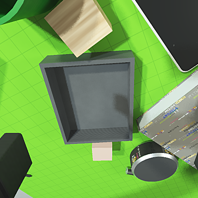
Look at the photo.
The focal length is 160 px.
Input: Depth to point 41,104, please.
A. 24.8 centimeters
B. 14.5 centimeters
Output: A.
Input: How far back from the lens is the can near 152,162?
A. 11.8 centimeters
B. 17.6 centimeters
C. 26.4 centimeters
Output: C.
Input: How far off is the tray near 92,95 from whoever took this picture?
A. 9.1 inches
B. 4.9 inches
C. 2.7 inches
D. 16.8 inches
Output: A.
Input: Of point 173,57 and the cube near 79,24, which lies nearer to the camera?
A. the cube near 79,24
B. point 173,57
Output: A.
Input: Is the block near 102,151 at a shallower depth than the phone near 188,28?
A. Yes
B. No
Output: B.
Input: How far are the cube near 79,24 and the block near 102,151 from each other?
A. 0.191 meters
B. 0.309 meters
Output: A.
